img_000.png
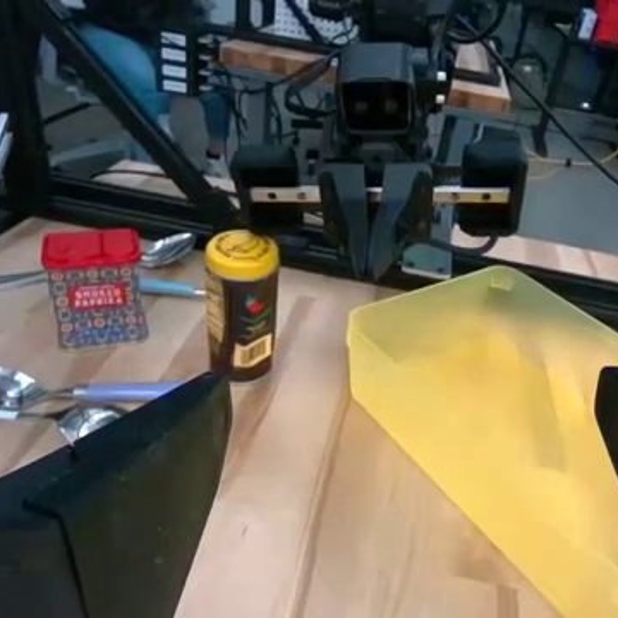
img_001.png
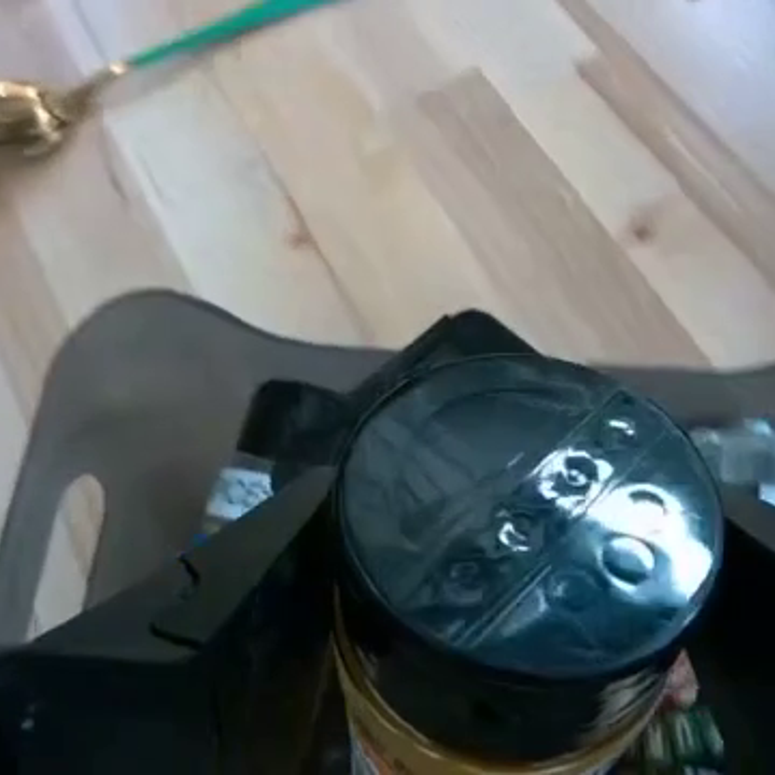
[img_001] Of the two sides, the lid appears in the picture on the right.
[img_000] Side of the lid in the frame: left.
